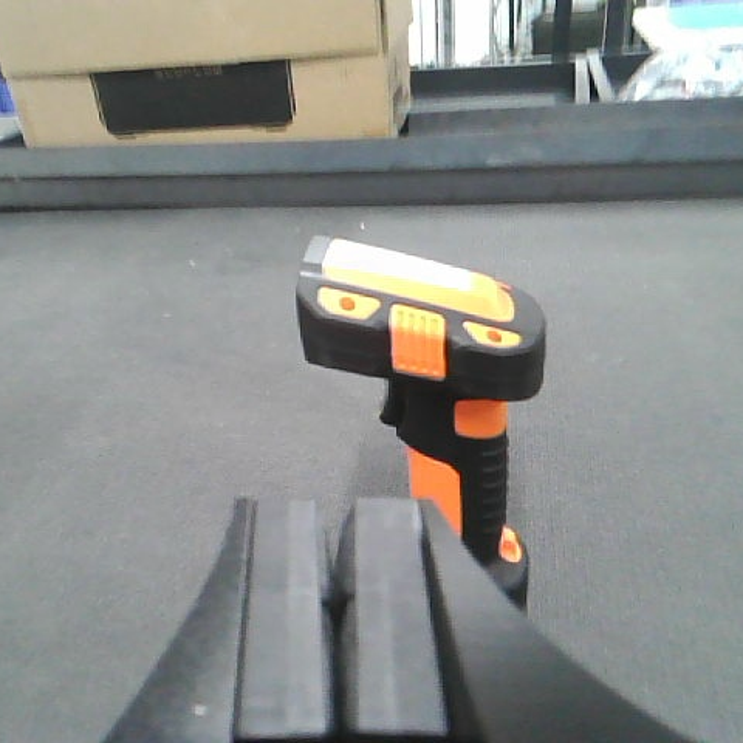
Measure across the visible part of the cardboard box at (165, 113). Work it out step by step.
Actual size ~ 49.0 cm
Endpoints: (28, 142), (407, 64)
Size in the image = sqrt((407 - 28)**2 + (142 - 64)**2) = 387 px
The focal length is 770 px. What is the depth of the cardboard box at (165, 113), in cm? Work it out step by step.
Distance from the camera = focal length * actual size / size in the image = 770 * 49.0 / 387 = 97.5 cm
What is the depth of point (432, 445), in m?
0.331
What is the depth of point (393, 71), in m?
0.911
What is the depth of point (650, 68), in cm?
153.3
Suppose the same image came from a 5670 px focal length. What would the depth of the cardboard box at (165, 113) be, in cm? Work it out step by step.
Distance from the camera = focal length * actual size / size in the image = 5670 * 49.0 / 387 = 717.9 cm
